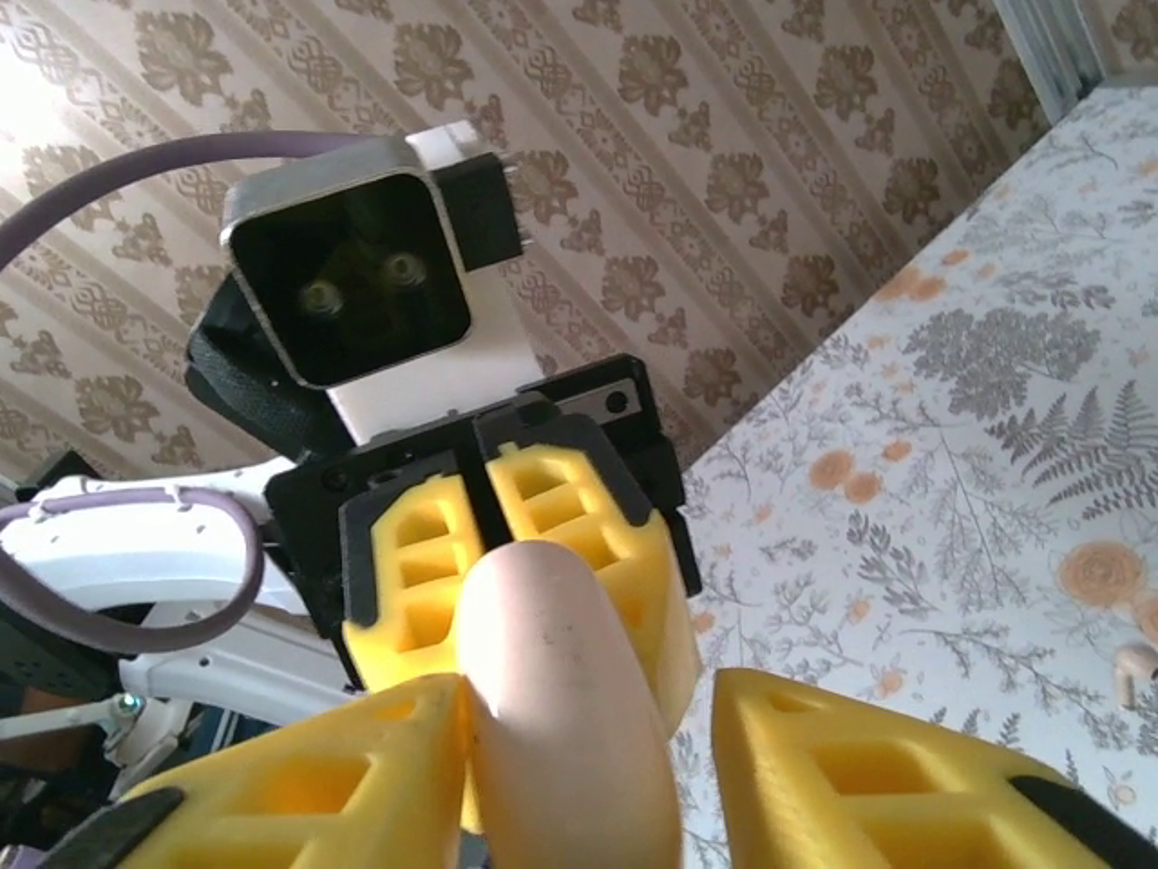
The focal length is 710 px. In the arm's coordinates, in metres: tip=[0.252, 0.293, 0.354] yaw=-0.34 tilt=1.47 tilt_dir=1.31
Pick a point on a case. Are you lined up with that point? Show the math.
Case: pixel (563, 672)
Going straight down, the gripper lands at: (593, 703)
Offset right in the picture ≈ 0.006 m (as if seen from straight overhead; perspective puts the point's pixel left of the landing spot)
Offset up in the picture ≈ -0.006 m (as if seen from straight overhead; perspective puts the point's pixel above the landing spot)
Picture right, in the arm's axes = (cos(yaw), sin(yaw)) = (cos(-0.34), sin(-0.34)) = (0.943, -0.333)
Picture up, in the arm's axes = (-sin(yaw), cos(yaw)) = (0.333, 0.943)
Move = offset right * picture right + offset up * picture up = 0.006 * (0.943, -0.333) + (-0.006) * (0.333, 0.943) = (0.004, -0.008) m
Goal = tip + move = (0.252, 0.293) + (0.004, -0.008) = (0.256, 0.285) m
Distance to move = sqrt(0.004^2 + (-0.008)^2) = 0.009 m
Lined up (within 0.02 m)? 0.009 < 0.02, so yes
